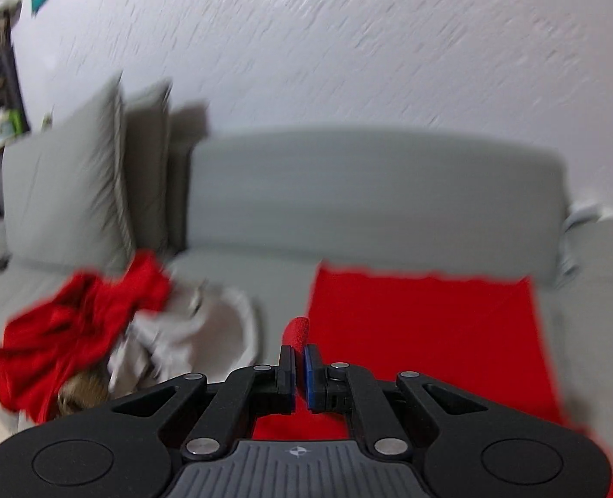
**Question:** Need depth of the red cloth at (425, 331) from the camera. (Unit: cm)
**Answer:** 45.1

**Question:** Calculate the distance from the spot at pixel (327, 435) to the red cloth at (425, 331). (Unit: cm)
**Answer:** 22.6

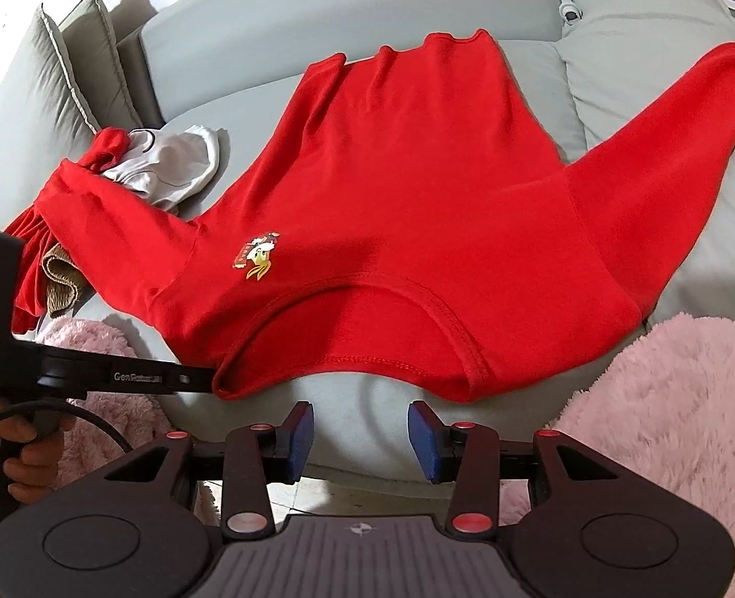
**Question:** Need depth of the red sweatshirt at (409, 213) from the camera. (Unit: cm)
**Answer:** 30.0

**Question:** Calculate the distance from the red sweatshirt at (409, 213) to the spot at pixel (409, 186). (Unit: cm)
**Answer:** 4.1

